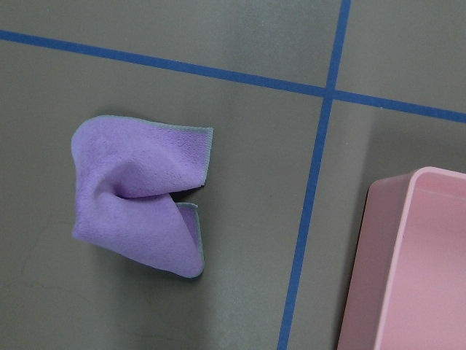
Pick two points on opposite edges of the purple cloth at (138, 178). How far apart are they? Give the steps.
Physical span ≈ 13.8 cm
Edges: (133, 259), (143, 120)
Span in pixels = √((143 − 133)² + (259 − 120)²) = 139 px
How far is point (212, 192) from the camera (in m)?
0.360
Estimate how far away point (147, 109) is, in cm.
36.3
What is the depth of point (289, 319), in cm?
35.7
